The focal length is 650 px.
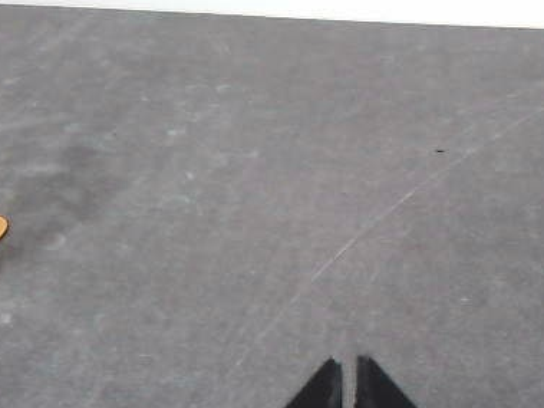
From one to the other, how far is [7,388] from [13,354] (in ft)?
0.07

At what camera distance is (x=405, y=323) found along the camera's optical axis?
0.978ft

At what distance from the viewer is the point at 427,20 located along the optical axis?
2.240 feet

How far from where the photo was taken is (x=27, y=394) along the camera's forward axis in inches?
10.77

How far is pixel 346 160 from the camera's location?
43.1 centimetres

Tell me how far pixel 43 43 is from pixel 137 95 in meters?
0.15

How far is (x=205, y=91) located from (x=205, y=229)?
0.19 m

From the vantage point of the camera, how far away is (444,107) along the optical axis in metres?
0.50

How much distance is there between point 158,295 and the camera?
323mm

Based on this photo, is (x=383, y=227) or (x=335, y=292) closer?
(x=335, y=292)

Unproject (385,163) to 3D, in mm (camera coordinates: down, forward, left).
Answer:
(-28, 428, -76)

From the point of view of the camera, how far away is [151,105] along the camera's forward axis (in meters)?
0.51

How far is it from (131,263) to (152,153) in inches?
4.67

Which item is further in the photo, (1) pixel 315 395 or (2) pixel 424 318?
(2) pixel 424 318

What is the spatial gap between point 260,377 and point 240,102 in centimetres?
28.2

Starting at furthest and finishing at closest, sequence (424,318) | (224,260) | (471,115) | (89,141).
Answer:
1. (471,115)
2. (89,141)
3. (224,260)
4. (424,318)

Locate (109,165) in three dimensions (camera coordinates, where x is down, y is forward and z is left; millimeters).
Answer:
(-24, 430, 103)

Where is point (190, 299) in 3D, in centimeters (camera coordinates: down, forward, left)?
(4.6, 31.9, 3.9)

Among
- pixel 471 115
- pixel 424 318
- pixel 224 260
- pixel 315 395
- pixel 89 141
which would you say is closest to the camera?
pixel 315 395

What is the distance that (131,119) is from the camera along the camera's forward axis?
48.6 centimetres

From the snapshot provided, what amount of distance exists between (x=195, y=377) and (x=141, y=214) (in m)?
0.13

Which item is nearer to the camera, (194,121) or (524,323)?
(524,323)

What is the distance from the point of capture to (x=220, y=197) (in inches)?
15.58
